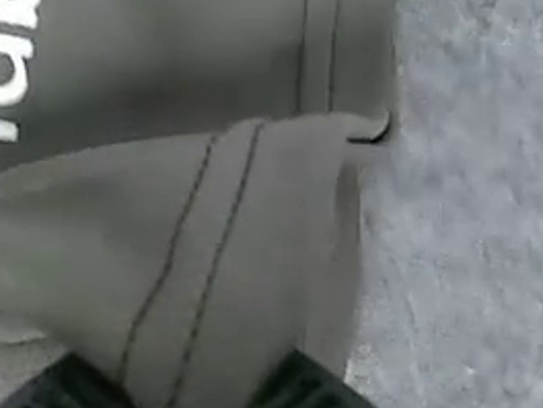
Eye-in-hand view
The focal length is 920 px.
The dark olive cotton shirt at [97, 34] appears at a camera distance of 0.172 m.
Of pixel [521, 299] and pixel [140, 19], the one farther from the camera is pixel [521, 299].
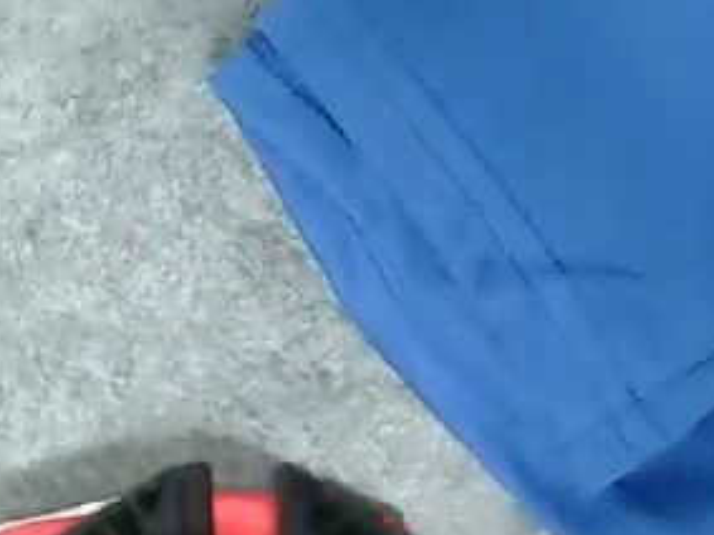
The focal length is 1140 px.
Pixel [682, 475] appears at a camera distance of 0.230 m.
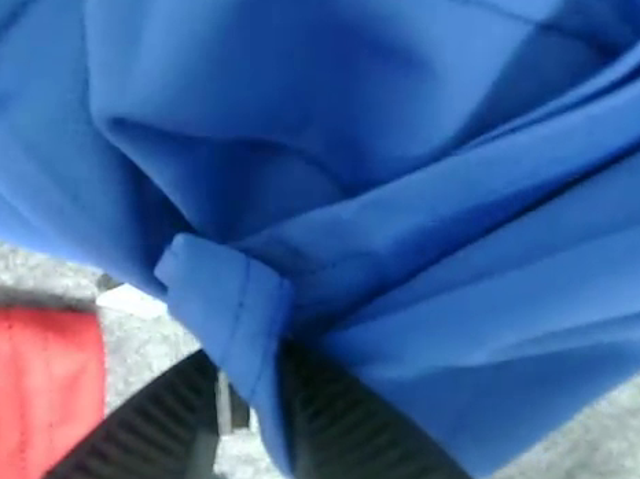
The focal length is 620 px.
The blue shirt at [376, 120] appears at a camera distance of 0.121 m.
